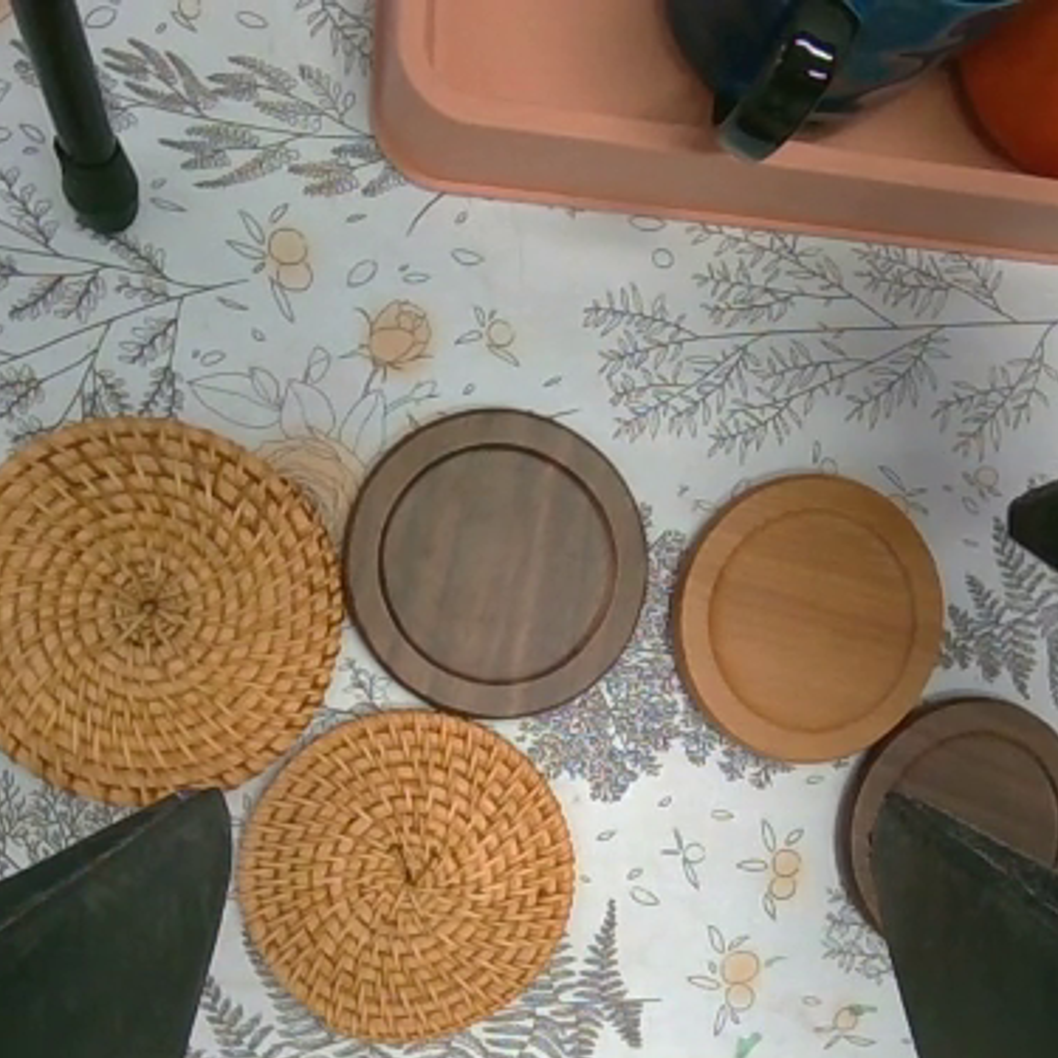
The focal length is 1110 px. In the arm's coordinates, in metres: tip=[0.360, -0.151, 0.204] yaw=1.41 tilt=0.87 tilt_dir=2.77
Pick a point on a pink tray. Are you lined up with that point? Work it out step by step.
Pink tray: pixel (548, 100)
Going straight down, the gripper lands at: (406, 727)
Error right in the image ~ 0.037 m
Error up in the image ~ 0.177 m
Image right, in the arm's axes = (cos(yaw), sin(yaw)) = (cos(1.41), sin(1.41)) = (0.160, 0.987)
Image up, in the arm's axes = (-sin(yaw), cos(yaw)) = (-0.987, 0.160)
Move = error right * image right + error up * image up = 0.037 * (0.160, 0.987) + 0.177 * (-0.987, 0.160) = (-0.169, 0.065) m
Target = tip + move = (0.360, -0.151) + (-0.169, 0.065) = (0.191, -0.086) m
Distance to move = sqrt((-0.169)**2 + 0.065**2) = 0.181 m
Lined up (within 0.02 m)? 0.181 >= 0.02, so no
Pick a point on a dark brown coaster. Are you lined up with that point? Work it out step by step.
Dark brown coaster: pixel (492, 534)
Going straight down, the gripper lands at: (406, 727)
Error right in the image ~ 0.024 m
Error up in the image ~ 0.056 m
Image right, in the arm's axes = (cos(yaw), sin(yaw)) = (cos(1.41), sin(1.41)) = (0.160, 0.987)
Image up, in the arm's axes = (-sin(yaw), cos(yaw)) = (-0.987, 0.160)
Move = error right * image right + error up * image up = 0.024 * (0.160, 0.987) + 0.056 * (-0.987, 0.160) = (-0.051, 0.033) m
Target = tip + move = (0.360, -0.151) + (-0.051, 0.033) = (0.309, -0.118) m
Distance to move = sqrt((-0.051)**2 + 0.033**2) = 0.061 m
Lined up (within 0.02 m)? 0.061 >= 0.02, so no
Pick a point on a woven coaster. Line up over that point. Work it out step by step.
Woven coaster: pixel (136, 576)
Going straight down, the gripper lands at: (406, 727)
Error right in the image ~ -0.075 m
Error up in the image ~ 0.042 m
Image right, in the arm's axes = (cos(yaw), sin(yaw)) = (cos(1.41), sin(1.41)) = (0.160, 0.987)
Image up, in the arm's axes = (-sin(yaw), cos(yaw)) = (-0.987, 0.160)
Move = error right * image right + error up * image up = -0.075 * (0.160, 0.987) + 0.042 * (-0.987, 0.160) = (-0.053, -0.067) m
Target = tip + move = (0.360, -0.151) + (-0.053, -0.067) = (0.307, -0.218) m
Distance to move = sqrt((-0.053)**2 + (-0.067)**2) = 0.085 m
Lined up already (within 0.02 m)? 0.085 >= 0.02, so no
